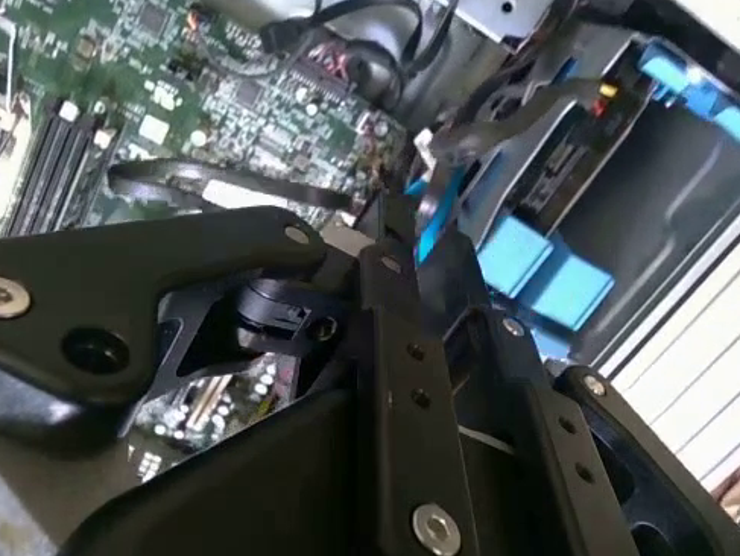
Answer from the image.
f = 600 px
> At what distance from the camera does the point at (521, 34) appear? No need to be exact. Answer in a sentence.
I'd say 24 cm.
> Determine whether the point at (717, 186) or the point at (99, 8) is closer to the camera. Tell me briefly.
the point at (717, 186)
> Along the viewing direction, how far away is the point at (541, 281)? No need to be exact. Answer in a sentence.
Its depth is about 23 cm.
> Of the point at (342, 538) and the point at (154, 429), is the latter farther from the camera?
Yes
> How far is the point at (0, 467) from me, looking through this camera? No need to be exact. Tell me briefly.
Approximately 6 cm.
